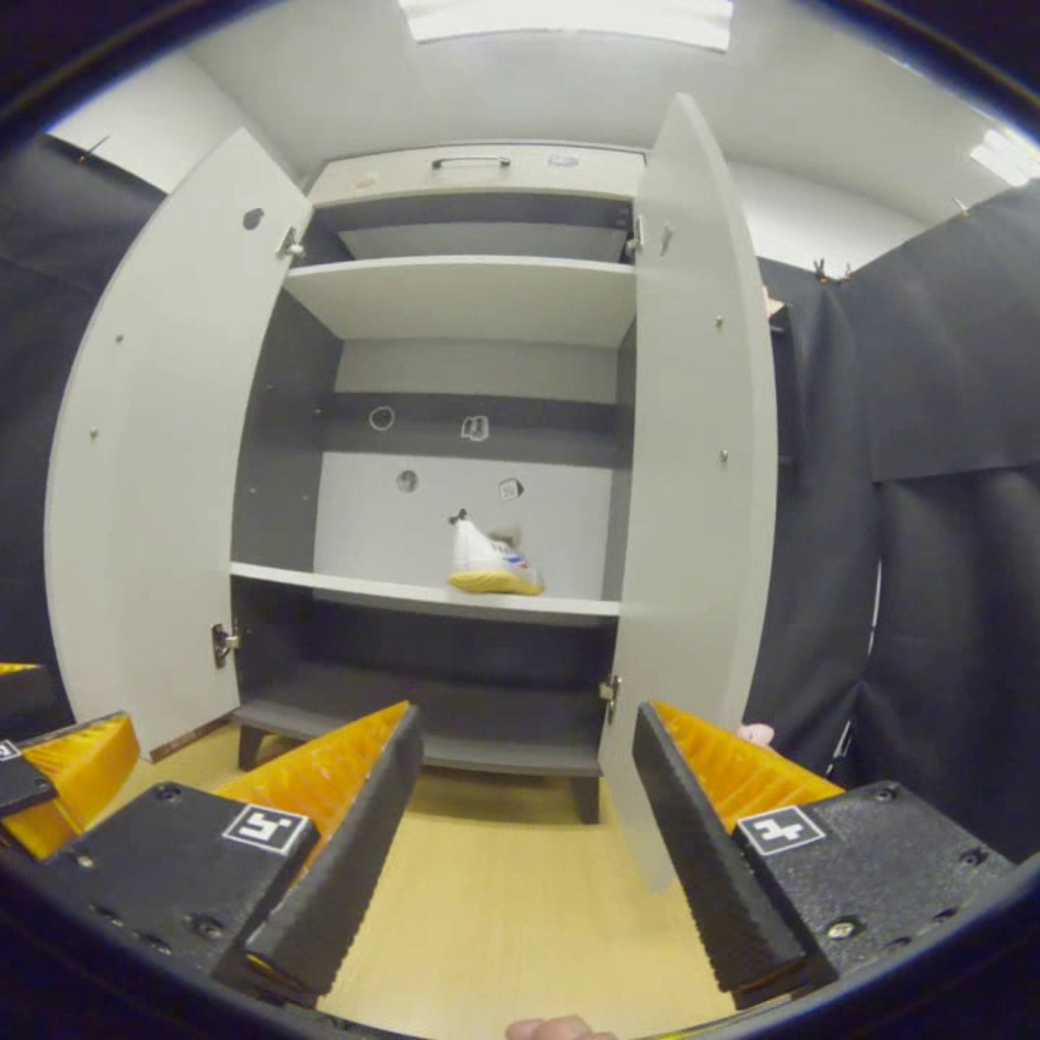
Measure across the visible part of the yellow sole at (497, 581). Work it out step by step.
True size ≈ 8.6 cm
Opposite edges: (449, 580), (533, 583)
Size in the image = √((533 - 449)² + (583 - 580)²) = 84 px
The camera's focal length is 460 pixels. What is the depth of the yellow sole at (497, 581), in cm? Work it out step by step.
Distance = focal length × true size / size in the image = 460 × 8.6 / 84 = 47.1 cm
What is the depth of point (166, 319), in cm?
29.5
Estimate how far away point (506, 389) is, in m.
0.740
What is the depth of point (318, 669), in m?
0.646
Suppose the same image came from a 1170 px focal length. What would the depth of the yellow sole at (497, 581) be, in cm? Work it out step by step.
Distance = focal length × true size / size in the image = 1170 × 8.6 / 84 = 119.8 cm
